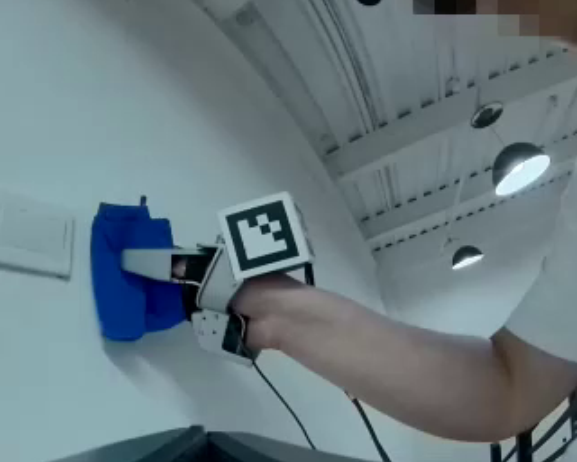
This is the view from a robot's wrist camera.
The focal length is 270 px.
distance the switch plate at pixel <33, 237> to the cloth at pixel <128, 282> (centimeters)	11.1
Euclidean distance point <136, 78> to point <419, 114> (centimeters)	208.1
lens-to-switch plate at pixel <33, 237> distance (centimeters)	18.9
point <244, 103> camera range (centimeters)	106.8
